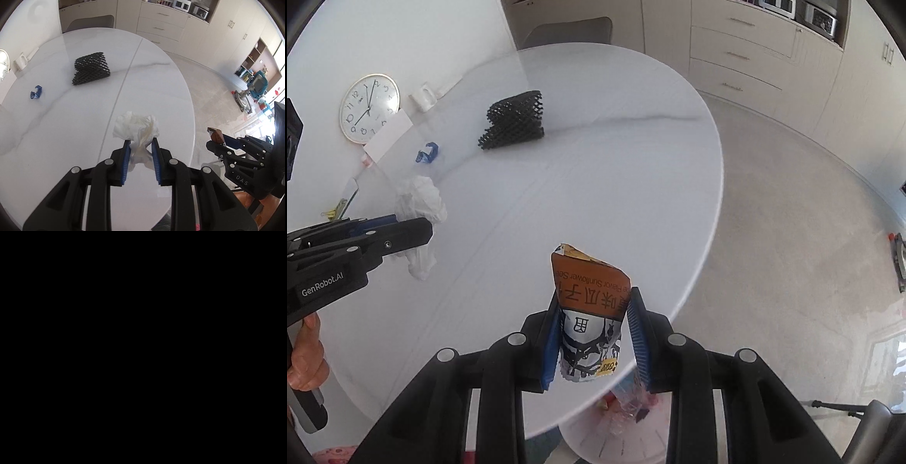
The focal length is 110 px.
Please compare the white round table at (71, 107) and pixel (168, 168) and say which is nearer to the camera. The nearer one is pixel (168, 168).
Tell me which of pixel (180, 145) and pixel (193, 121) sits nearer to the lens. Pixel (180, 145), it seems.
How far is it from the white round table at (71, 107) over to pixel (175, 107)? Around 30.9 cm.
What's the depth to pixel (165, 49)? Roughly 180.4 cm.
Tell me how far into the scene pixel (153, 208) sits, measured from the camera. 18.7 cm or so.
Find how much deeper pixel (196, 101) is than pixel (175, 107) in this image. Around 106.4 cm deeper.
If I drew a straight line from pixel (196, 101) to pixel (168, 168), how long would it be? Somewhere around 153.7 cm.
